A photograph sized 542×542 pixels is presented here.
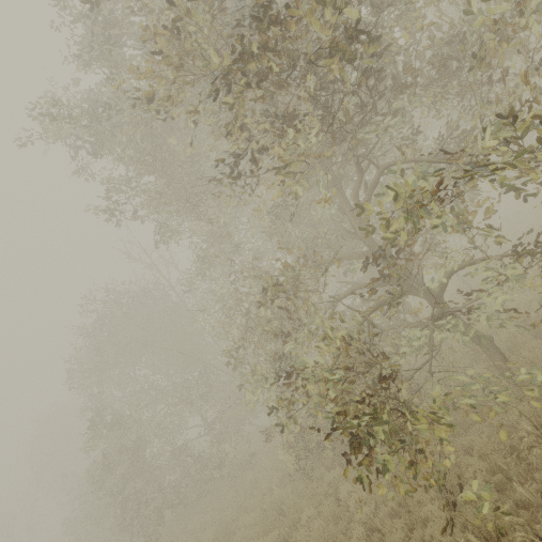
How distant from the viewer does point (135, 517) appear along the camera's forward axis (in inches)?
651

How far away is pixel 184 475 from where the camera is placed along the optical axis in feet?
61.0

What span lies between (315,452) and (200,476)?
31.6 feet

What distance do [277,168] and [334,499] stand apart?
949 centimetres

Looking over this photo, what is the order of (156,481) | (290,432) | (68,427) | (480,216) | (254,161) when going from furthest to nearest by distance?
(68,427) → (480,216) → (156,481) → (290,432) → (254,161)

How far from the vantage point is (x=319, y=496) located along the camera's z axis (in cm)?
1047

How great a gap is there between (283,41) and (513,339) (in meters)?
10.2

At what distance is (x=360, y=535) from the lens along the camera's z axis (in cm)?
742

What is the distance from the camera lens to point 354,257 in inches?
364

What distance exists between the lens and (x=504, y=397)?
4916mm

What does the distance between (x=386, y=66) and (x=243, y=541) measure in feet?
46.5

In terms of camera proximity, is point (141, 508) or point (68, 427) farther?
point (68, 427)

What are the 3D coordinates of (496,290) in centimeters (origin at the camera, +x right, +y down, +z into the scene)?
(422, 36, 654)

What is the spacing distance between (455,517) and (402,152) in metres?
6.49

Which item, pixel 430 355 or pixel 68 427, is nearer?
pixel 430 355

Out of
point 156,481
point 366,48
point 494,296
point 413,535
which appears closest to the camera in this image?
point 366,48

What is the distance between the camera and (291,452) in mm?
11557

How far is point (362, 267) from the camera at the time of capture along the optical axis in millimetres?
6058

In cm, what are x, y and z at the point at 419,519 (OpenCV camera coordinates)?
(297, 497, 699)

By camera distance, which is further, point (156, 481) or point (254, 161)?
point (156, 481)

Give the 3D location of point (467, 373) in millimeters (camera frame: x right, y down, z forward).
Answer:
(3155, 1649, 5604)

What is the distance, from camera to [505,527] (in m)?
4.35
